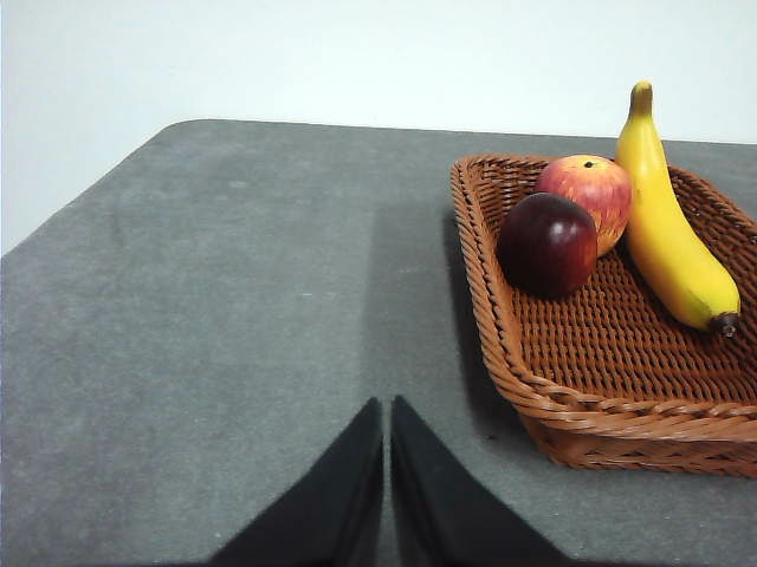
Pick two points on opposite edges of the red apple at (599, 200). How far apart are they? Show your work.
Actual size ≈ 6.6 cm
Endpoints: (561, 159), (625, 228)
Size in pixels = √((625 - 561)² + (228 - 159)²) = 94 px
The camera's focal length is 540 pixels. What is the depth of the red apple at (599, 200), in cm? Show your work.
Depth = focal length · actual size / size in pixels = 540 · 6.6 / 94 = 37.9 cm
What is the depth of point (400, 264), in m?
0.403
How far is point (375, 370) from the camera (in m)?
0.304
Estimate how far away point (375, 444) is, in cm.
9.9
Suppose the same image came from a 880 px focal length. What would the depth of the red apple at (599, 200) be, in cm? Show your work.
Depth = focal length · actual size / size in pixels = 880 · 6.6 / 94 = 61.8 cm
